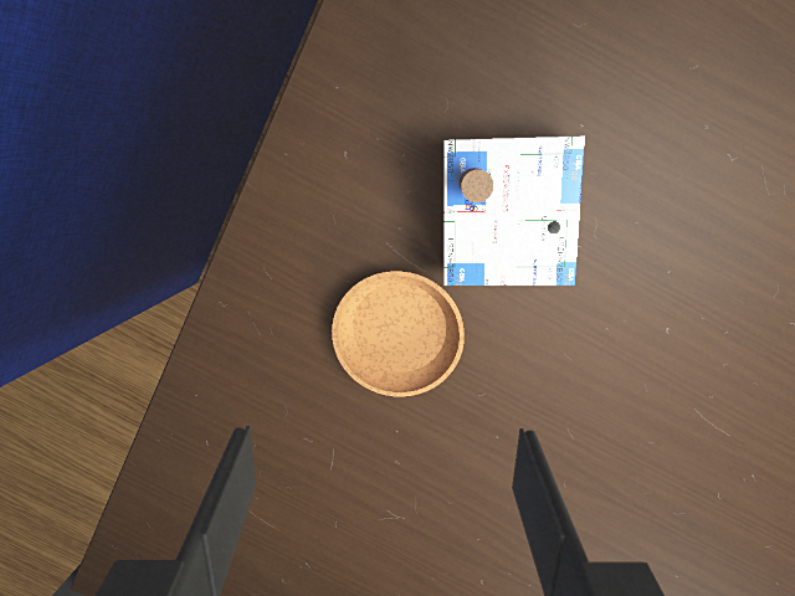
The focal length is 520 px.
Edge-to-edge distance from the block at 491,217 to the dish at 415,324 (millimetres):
10
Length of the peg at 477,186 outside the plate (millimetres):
41
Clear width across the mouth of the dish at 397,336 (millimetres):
109
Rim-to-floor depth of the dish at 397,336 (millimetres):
20
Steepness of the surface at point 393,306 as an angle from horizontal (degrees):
0
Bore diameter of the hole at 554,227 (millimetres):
10
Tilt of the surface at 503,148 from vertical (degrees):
90
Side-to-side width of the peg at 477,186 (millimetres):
22
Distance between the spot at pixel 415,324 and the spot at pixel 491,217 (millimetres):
132
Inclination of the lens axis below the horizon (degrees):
74
